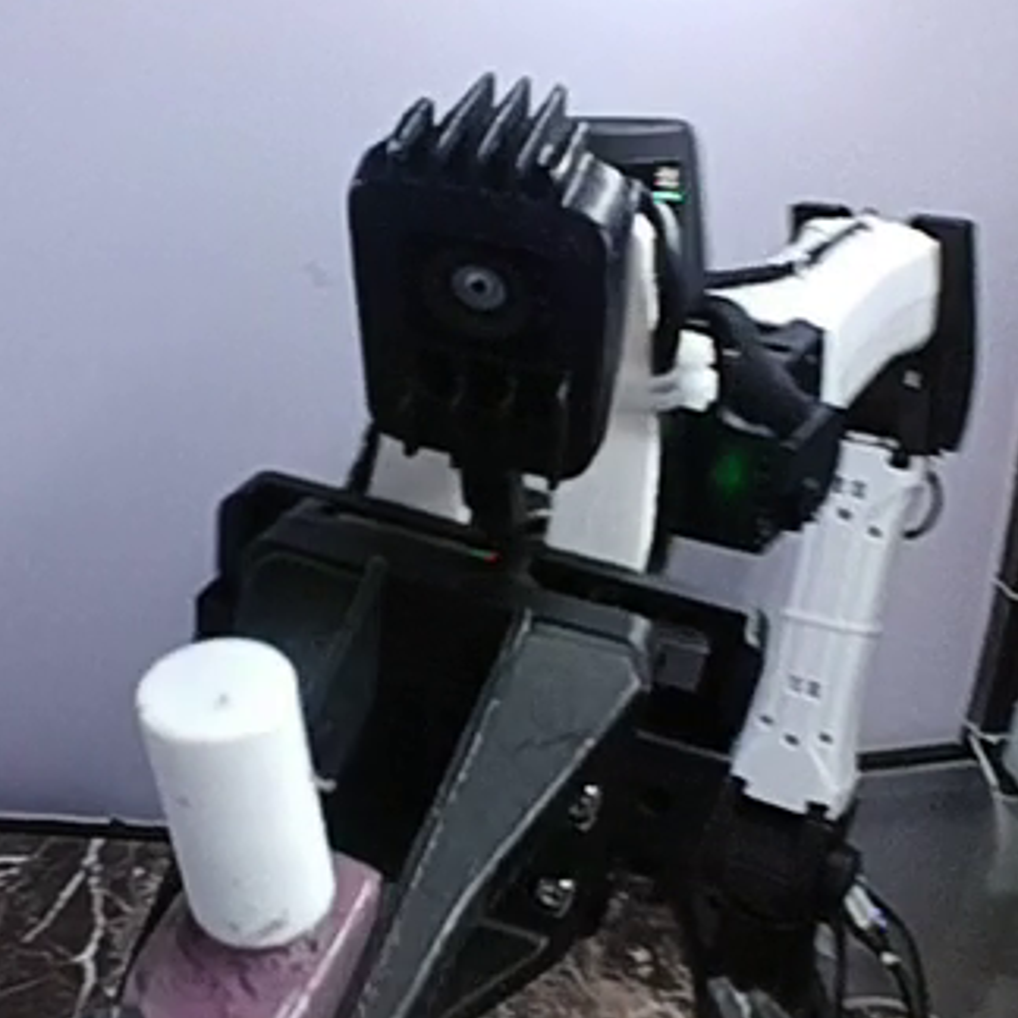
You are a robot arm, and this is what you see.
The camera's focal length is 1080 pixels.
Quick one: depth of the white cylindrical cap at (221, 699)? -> 3.9 inches.
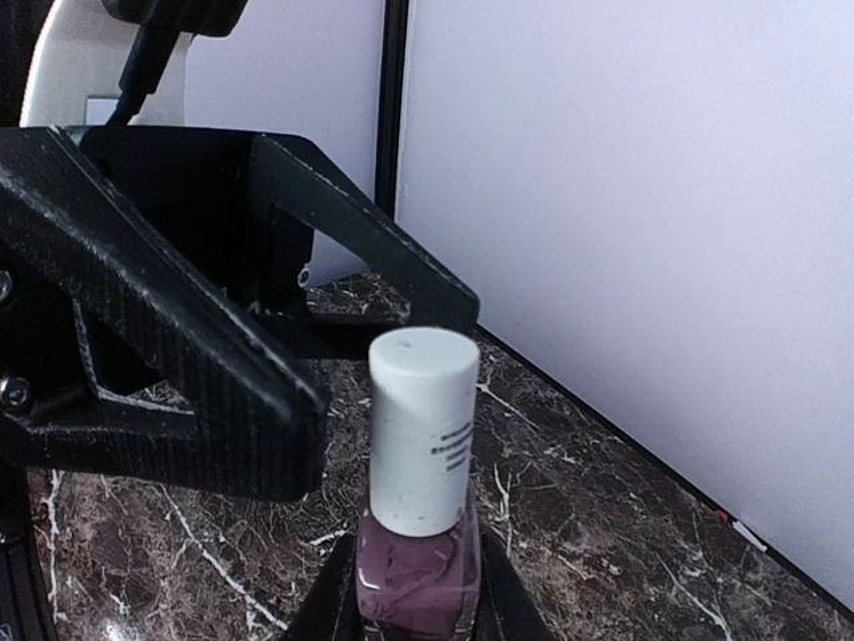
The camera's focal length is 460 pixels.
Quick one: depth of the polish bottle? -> 2.7 inches.
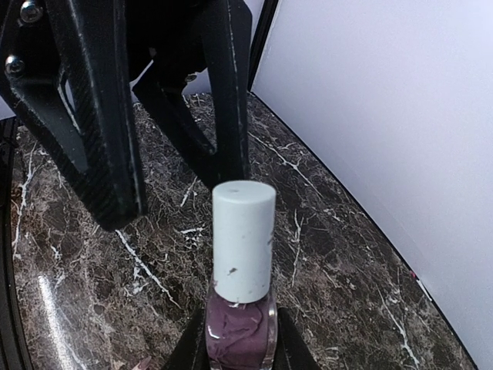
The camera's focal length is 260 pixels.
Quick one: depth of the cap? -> 2.3 inches.
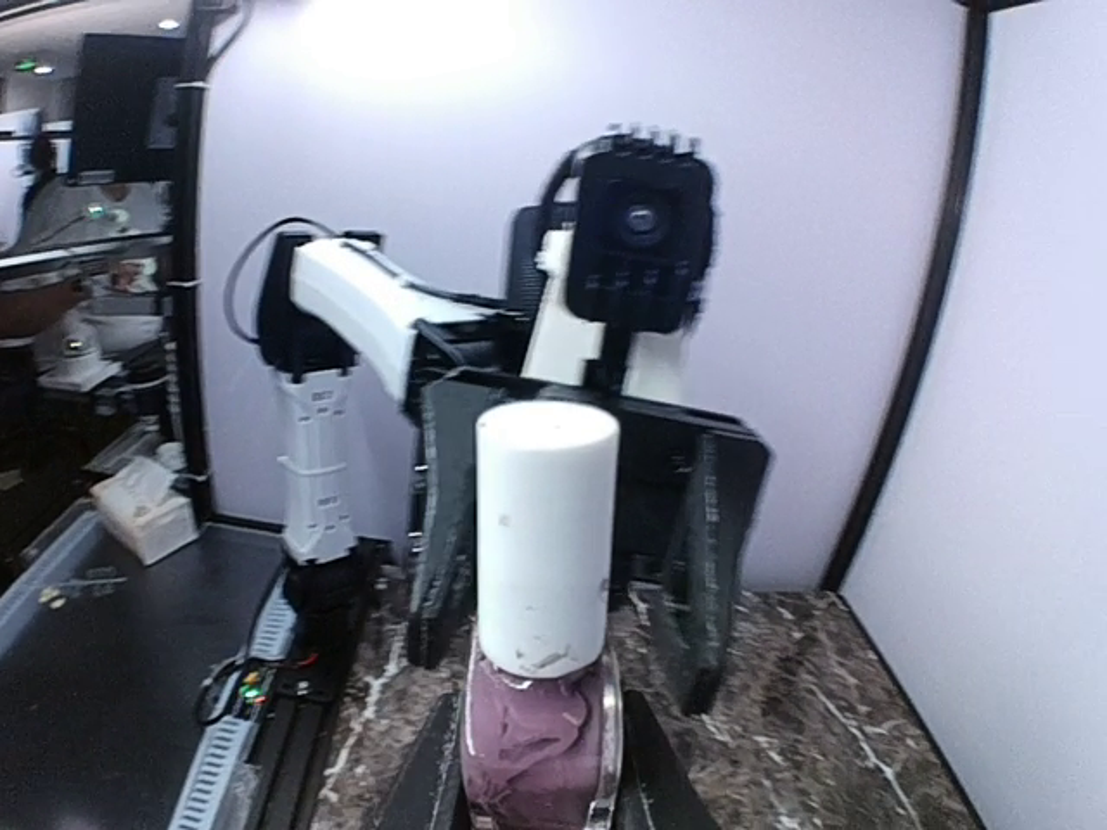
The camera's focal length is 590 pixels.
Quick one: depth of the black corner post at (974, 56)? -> 22.4 inches.
